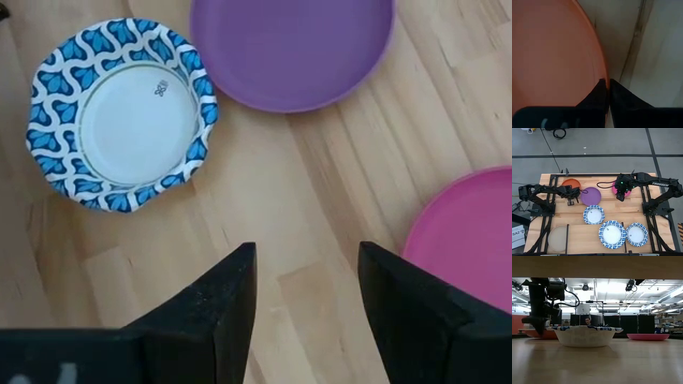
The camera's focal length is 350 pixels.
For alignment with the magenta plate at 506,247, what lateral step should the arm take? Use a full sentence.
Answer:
The lateral offset of the magenta plate at 506,247 from the gripper fingertips is 19.4cm to the right.
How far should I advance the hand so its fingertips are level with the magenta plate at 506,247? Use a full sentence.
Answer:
The remaining forward travel before the fingers are even with the magenta plate at 506,247 is 18.0cm.
